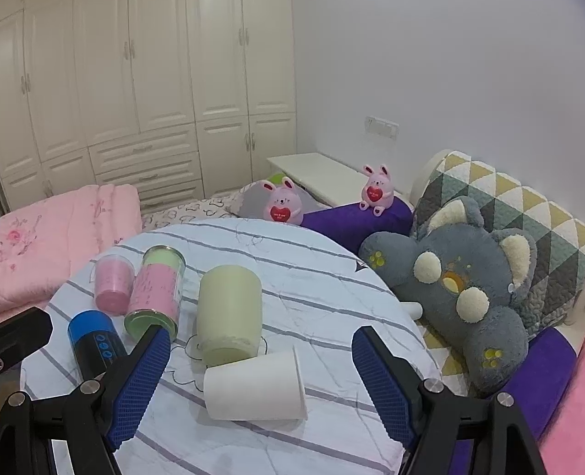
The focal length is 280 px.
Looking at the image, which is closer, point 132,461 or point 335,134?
point 132,461

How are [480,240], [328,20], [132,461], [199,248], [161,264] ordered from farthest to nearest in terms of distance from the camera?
[328,20]
[480,240]
[199,248]
[161,264]
[132,461]

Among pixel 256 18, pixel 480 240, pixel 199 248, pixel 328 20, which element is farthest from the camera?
pixel 256 18

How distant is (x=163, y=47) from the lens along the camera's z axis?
1.42 metres

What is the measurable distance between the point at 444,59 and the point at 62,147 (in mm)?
2249

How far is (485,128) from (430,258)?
1.944 feet

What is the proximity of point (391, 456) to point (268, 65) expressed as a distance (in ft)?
7.22

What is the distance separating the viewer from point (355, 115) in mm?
1507

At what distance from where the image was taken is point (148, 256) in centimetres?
35.6

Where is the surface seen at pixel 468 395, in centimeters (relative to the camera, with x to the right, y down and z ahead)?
(45.8, 37.7, 52.6)

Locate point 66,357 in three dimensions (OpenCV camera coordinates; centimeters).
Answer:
(-28.5, 15.1, 25.0)

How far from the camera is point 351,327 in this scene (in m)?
0.33

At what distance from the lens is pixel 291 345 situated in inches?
12.19

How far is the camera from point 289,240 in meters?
0.50

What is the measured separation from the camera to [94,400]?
0.06 metres

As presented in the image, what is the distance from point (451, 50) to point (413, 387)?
1270 mm

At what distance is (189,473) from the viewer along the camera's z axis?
168mm

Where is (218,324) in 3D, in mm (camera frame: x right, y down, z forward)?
(-72, 85, 262)

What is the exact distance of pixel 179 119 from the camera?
5.673ft

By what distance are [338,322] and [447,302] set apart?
0.49m

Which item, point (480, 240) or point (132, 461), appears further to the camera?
point (480, 240)

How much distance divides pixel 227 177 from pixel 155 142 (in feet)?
2.02

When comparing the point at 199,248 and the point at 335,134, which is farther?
the point at 335,134
